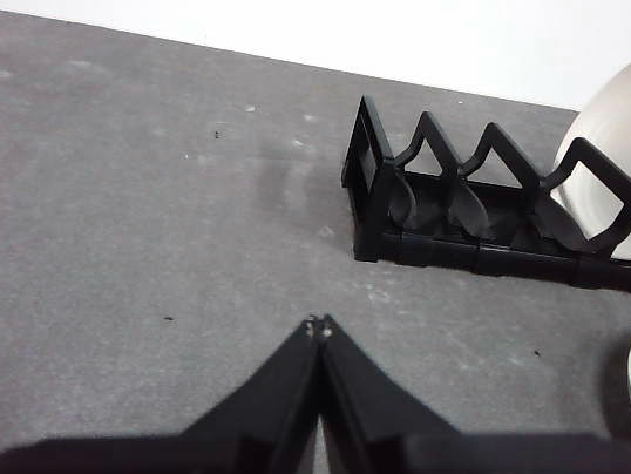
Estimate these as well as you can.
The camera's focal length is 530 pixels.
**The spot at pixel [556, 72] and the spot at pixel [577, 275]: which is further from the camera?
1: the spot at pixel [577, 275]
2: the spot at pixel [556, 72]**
2

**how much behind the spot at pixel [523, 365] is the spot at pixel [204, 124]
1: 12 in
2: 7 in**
2

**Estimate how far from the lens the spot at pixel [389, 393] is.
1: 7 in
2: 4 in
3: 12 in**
2

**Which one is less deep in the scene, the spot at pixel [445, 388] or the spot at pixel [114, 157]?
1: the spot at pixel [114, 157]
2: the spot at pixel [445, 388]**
2

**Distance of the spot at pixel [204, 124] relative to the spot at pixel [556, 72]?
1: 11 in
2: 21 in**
2

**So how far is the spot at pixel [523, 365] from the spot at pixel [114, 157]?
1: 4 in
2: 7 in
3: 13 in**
3

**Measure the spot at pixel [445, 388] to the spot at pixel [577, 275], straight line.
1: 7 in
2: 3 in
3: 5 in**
1

